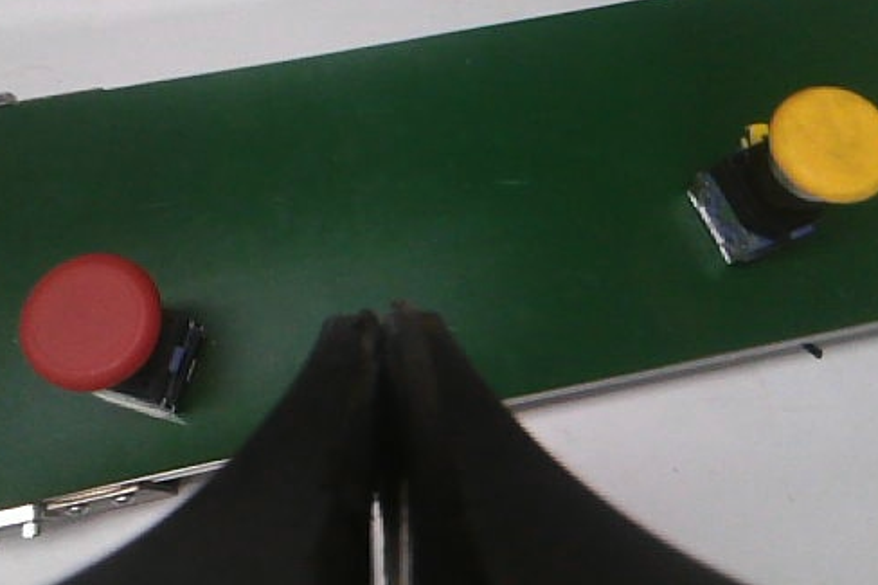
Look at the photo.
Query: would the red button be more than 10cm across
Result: No.
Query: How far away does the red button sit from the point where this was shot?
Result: 26cm.
